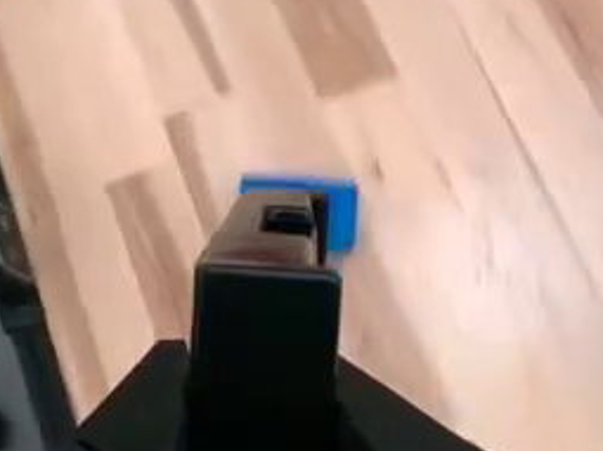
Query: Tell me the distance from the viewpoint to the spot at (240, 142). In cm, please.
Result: 43.6 cm
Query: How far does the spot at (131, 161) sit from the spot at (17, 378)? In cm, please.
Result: 14.9 cm
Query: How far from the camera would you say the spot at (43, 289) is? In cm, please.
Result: 40.9 cm
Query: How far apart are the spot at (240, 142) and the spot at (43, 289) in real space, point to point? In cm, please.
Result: 13.8 cm
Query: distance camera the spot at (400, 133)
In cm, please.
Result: 44.0 cm
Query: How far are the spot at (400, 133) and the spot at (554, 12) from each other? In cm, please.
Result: 11.2 cm
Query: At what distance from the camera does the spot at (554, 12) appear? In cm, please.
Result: 46.1 cm
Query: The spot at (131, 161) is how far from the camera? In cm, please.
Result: 43.2 cm
